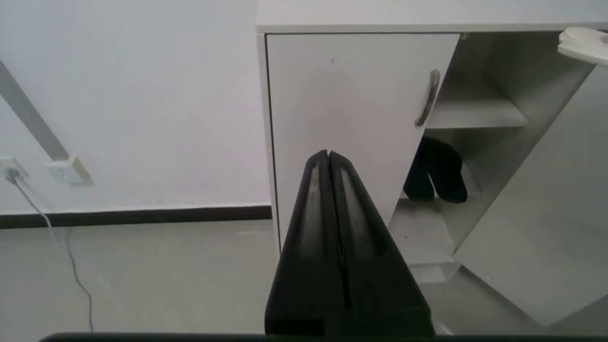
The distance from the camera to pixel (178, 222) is 115.9 centimeters.
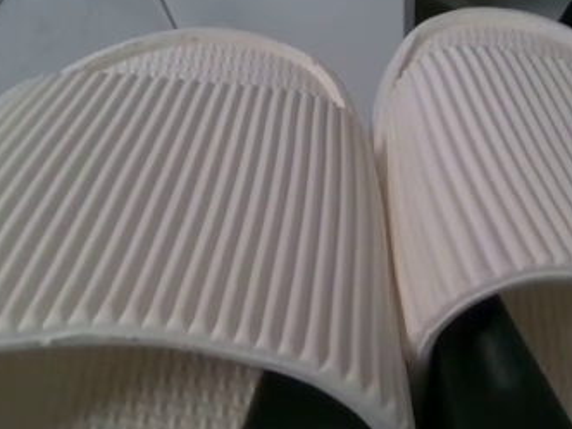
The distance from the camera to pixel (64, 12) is 113.3 centimeters.
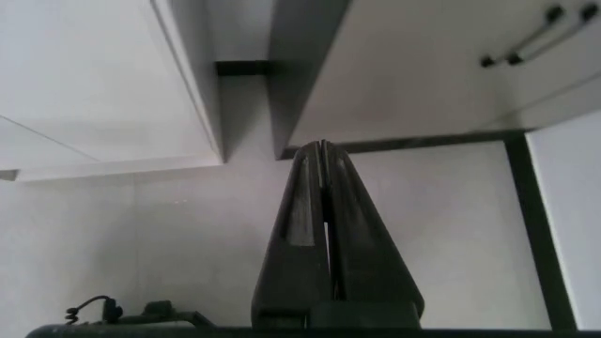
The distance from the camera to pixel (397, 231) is 107.5 centimeters.
